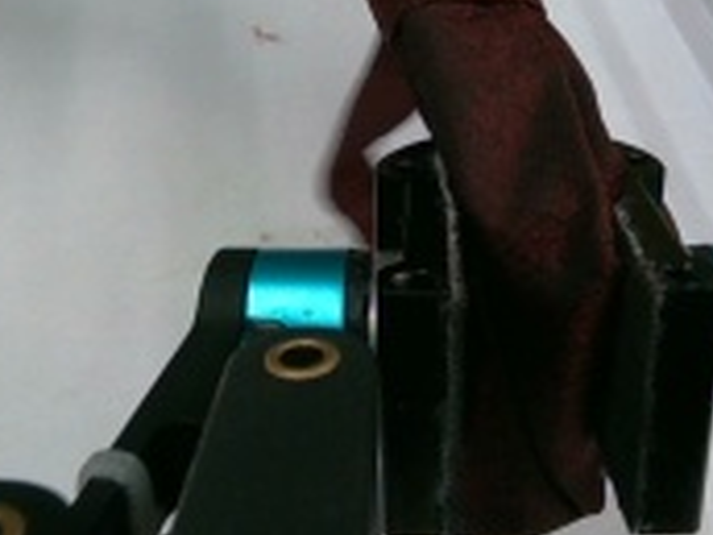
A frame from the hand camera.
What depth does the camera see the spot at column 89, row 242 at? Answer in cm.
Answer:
approximately 26.1 cm
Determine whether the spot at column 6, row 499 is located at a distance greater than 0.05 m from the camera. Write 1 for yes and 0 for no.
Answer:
1
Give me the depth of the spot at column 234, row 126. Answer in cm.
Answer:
approximately 29.0 cm
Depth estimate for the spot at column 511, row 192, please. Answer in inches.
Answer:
approximately 3.3 in
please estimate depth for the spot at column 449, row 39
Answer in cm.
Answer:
approximately 8.2 cm
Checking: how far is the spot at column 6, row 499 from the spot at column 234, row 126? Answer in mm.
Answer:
approximately 237 mm
